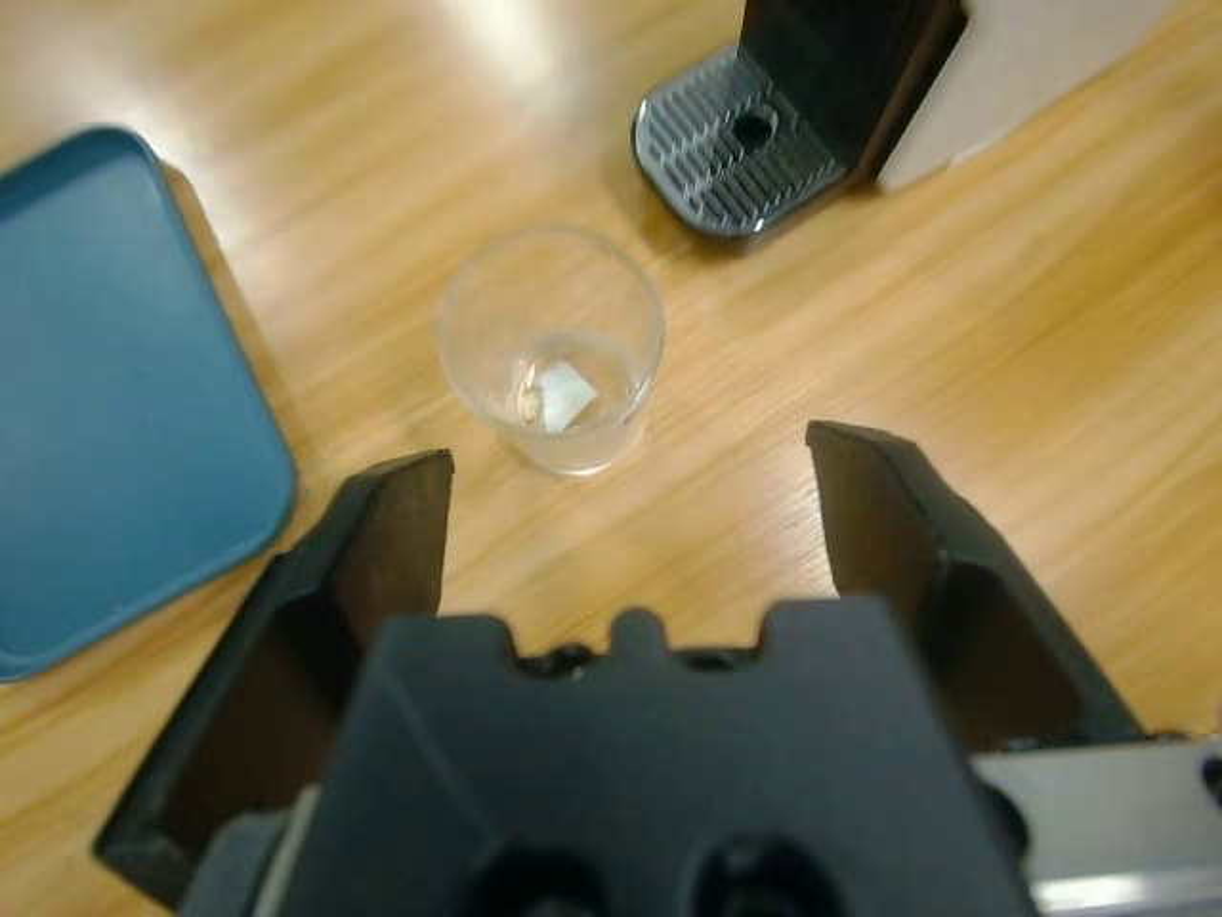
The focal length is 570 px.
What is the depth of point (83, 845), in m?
0.231
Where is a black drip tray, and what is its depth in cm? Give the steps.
Pixel: (728, 151)
Opposite edges: (669, 83), (784, 215)
Span in the image = √((784 − 669)² + (215 − 83)²) = 175 px
Actual span ≈ 8.2 cm
Distance = focal length × actual span ÷ span in the image = 570 × 8.2 ÷ 175 = 26.7 cm
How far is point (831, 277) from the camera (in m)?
0.267
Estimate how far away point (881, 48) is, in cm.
19.7
